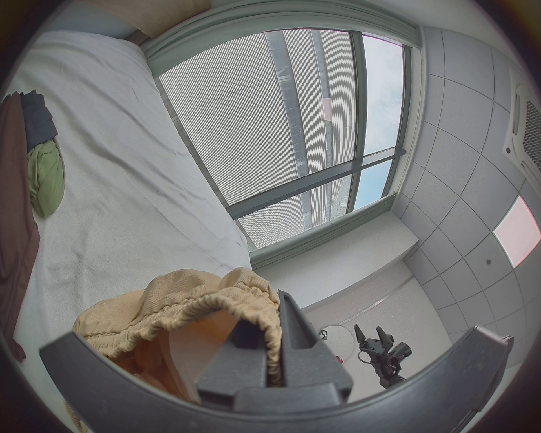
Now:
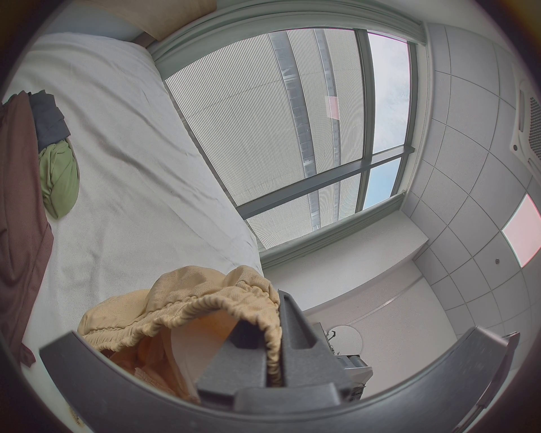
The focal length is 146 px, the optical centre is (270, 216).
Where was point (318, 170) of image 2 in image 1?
[310, 171]
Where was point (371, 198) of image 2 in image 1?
[362, 199]
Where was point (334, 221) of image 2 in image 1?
[325, 222]
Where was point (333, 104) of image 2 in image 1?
[327, 105]
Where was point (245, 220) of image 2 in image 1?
[236, 220]
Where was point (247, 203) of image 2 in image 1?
[238, 203]
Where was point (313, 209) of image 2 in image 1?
[305, 210]
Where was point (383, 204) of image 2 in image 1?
[373, 205]
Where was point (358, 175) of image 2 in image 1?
[349, 176]
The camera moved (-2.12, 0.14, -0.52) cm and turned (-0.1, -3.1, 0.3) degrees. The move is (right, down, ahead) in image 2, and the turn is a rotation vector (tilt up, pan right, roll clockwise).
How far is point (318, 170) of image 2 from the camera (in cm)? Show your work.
In image 1: (310, 171)
Lens distortion: small
Corrected for the turn = (310, 171) rotated by (0.1, 3.1, -0.3) degrees = (318, 170)
Shift in x = 318 - 318 = 0 px, too small to triangulate
Depth ~ 154.0 cm
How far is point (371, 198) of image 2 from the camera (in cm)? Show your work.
In image 1: (362, 199)
Lens distortion: too large to triangulate
Depth ~ 209.0 cm
